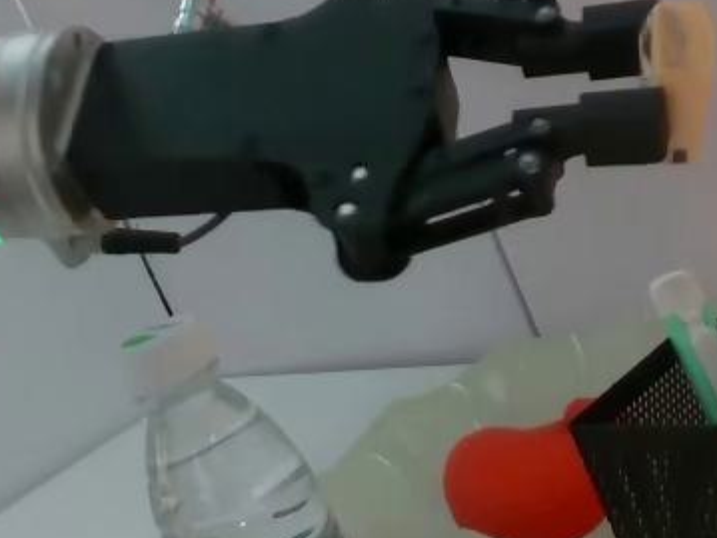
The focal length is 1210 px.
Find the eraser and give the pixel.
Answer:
(680, 79)

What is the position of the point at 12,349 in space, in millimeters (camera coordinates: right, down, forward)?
(-286, 66, 988)

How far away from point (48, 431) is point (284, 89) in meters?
0.767

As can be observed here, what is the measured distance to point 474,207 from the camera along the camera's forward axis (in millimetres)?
286

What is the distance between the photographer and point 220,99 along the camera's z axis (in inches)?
11.91

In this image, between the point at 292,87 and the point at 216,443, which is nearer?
the point at 292,87

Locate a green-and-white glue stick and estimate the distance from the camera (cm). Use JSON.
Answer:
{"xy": [692, 343], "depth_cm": 39.9}

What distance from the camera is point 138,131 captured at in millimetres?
305

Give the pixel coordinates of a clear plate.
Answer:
(422, 449)

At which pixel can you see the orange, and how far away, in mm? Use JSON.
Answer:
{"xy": [532, 483], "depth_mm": 486}

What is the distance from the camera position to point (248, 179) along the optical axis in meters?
0.301

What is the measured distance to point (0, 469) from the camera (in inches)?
38.41

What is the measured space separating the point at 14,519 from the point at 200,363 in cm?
57.7

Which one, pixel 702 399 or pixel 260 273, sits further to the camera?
pixel 260 273

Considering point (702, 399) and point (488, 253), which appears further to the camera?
point (488, 253)

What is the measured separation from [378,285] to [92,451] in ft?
1.039

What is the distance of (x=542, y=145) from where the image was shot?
280 millimetres

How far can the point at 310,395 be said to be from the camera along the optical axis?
91.1 centimetres

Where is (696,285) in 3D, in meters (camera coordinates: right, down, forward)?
(0.109, 0.005, 0.402)

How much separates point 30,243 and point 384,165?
77.0cm

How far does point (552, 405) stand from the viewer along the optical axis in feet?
2.036
